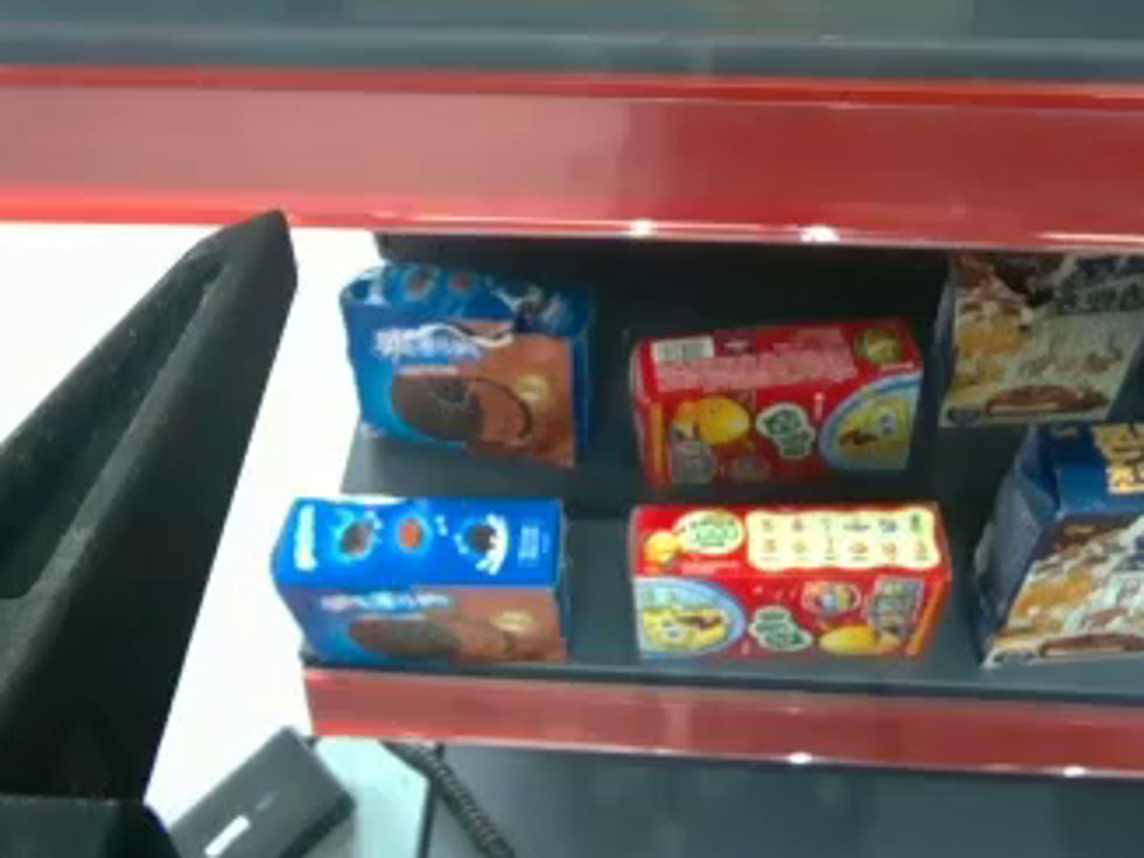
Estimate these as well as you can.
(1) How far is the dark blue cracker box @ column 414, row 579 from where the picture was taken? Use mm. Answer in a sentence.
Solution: The range from the camera to the dark blue cracker box @ column 414, row 579 is 508 millimeters.
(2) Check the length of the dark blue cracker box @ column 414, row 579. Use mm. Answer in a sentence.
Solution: In the real world, the longest dimension of the dark blue cracker box @ column 414, row 579 is about 129 millimeters.
